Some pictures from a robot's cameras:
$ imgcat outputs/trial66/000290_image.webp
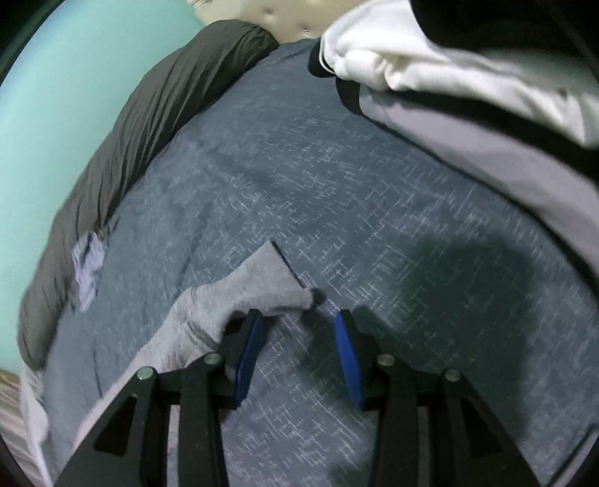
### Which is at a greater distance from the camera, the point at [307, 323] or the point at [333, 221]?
The point at [333, 221]

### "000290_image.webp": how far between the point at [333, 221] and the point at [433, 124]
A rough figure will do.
4 inches

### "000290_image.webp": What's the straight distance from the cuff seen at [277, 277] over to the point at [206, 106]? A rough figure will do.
24 inches

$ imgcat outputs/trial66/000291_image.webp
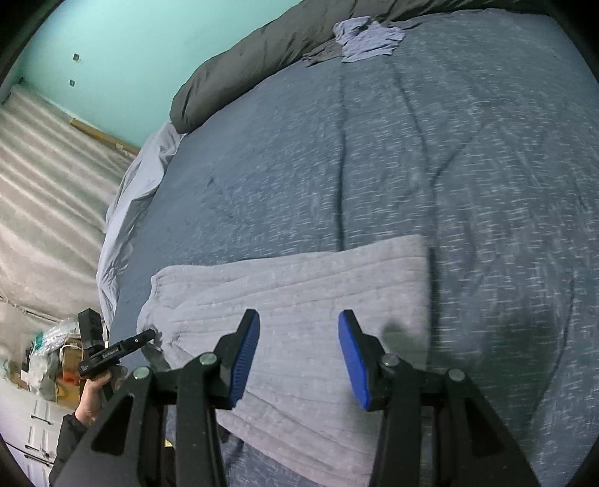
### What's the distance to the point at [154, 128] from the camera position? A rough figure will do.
46 inches

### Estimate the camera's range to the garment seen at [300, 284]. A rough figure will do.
9 inches

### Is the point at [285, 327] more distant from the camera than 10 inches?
No

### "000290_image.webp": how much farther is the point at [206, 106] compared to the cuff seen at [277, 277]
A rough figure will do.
13 inches

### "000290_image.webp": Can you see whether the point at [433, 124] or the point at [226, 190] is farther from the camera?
The point at [226, 190]

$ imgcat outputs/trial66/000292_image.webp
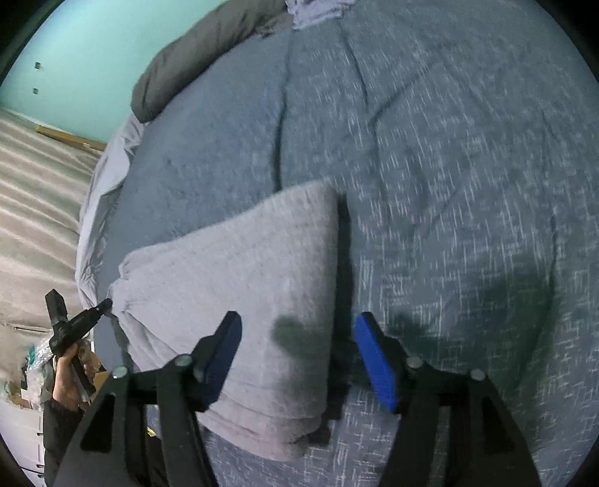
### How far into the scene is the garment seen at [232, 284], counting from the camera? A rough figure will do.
8 inches

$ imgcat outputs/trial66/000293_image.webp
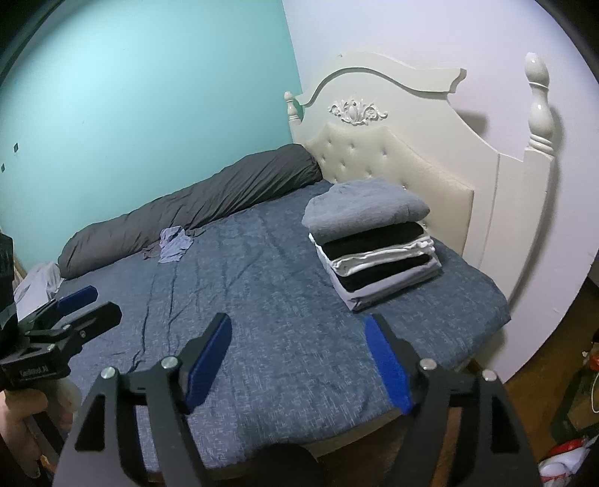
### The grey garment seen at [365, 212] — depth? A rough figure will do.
16 inches

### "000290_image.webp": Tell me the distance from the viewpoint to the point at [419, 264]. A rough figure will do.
5 inches

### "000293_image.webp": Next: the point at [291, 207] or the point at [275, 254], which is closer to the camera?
The point at [275, 254]

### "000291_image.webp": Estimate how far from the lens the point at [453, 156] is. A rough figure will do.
6 inches

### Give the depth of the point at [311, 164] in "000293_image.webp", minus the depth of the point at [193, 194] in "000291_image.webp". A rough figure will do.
25 inches

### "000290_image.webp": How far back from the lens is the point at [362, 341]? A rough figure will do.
4 inches

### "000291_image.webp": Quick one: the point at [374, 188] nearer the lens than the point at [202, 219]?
Yes

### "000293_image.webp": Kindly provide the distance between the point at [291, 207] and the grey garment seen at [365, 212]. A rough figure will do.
27 inches

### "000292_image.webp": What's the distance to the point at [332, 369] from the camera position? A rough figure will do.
6 inches

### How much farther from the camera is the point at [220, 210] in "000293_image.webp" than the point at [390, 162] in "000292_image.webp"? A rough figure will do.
38 inches

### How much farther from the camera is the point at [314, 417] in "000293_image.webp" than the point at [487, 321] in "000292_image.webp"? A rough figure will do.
9 inches

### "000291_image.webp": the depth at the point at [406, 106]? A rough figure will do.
8 inches

